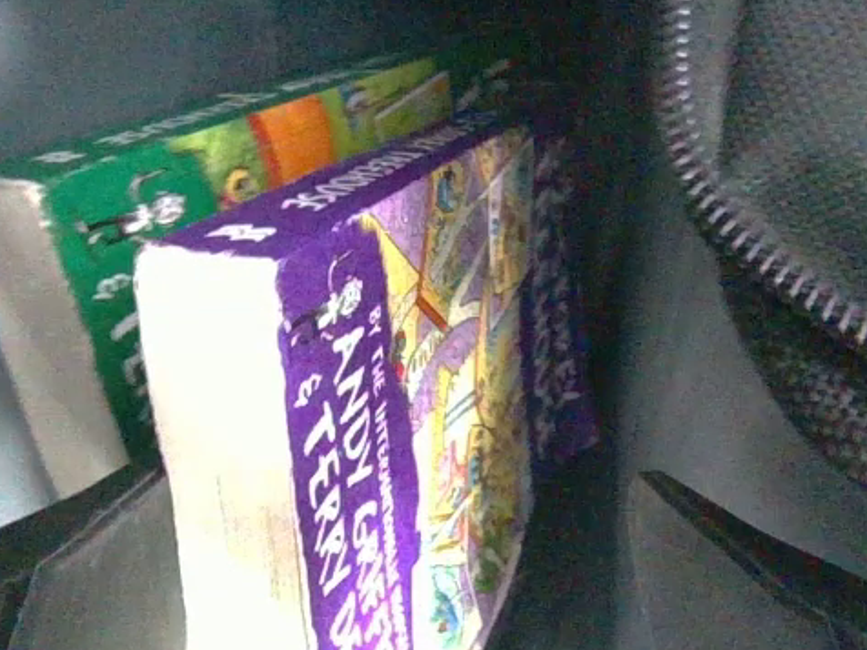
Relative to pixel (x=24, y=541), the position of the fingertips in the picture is higher.
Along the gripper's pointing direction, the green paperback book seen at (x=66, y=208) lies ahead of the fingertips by 1.6 centimeters.
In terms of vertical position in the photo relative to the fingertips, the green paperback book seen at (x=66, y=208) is further up.
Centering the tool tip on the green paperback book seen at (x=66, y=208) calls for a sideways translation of 5.7 centimeters to the left.
